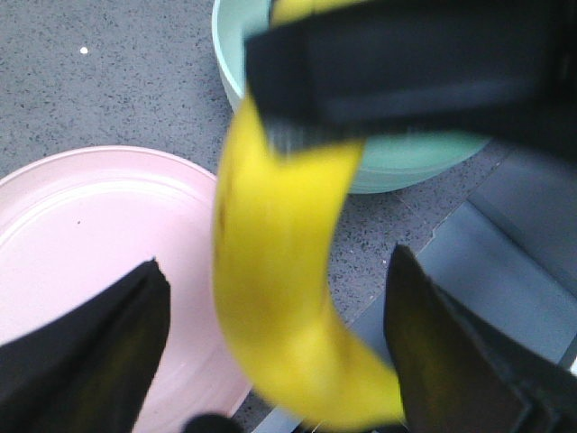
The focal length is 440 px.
Q1. Give the pixel coordinates of the banana. (Use "can't see it" if it's out of view.)
A1. 280,271

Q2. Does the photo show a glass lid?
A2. no

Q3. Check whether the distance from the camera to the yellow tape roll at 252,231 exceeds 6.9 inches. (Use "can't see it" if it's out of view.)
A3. can't see it

Q4. What is the depth value of the plate at 91,234? (Use "can't see it" if it's out of view.)
A4. The camera is 11.4 inches from the plate at 91,234.

